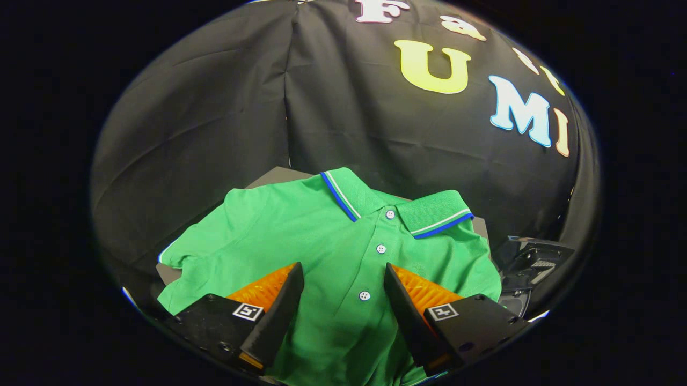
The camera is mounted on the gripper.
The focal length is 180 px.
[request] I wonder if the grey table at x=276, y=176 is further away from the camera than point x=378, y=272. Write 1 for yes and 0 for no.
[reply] 1
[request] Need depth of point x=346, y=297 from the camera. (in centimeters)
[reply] 11.1
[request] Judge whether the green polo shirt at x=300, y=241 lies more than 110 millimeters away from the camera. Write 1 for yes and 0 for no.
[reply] 1
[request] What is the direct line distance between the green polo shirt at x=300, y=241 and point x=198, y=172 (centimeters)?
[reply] 61.7
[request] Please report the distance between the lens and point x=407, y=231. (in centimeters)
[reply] 16.6
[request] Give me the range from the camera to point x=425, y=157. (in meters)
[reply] 0.656
